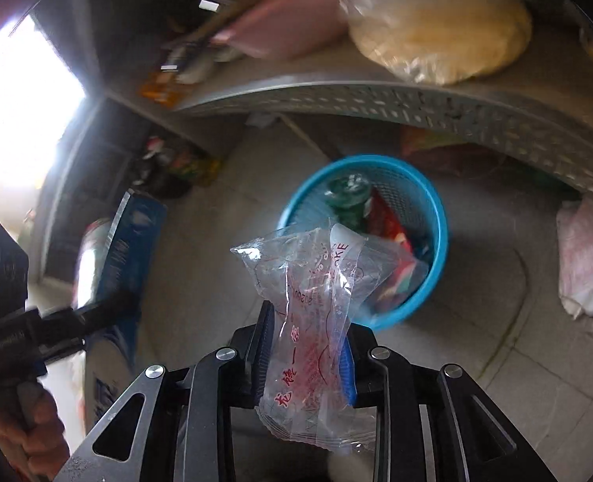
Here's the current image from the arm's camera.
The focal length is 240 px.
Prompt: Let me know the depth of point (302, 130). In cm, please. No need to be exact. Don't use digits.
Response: forty-three centimetres

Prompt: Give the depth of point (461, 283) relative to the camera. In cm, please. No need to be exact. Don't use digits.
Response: thirty-seven centimetres

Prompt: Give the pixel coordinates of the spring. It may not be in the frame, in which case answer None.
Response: None

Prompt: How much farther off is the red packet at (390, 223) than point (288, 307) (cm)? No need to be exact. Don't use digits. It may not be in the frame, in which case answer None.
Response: twenty-three centimetres

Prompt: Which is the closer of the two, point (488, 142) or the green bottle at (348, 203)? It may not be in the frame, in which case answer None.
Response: point (488, 142)

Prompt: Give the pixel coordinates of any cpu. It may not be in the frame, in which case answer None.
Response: None

